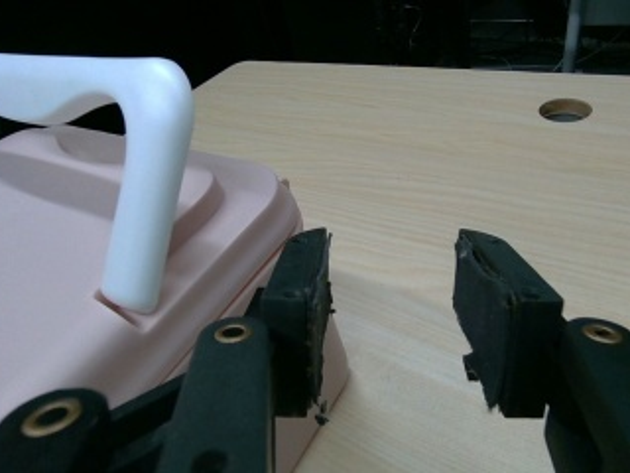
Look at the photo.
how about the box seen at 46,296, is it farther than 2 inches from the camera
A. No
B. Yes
B. Yes
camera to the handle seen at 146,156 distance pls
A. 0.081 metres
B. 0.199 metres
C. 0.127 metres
C. 0.127 metres
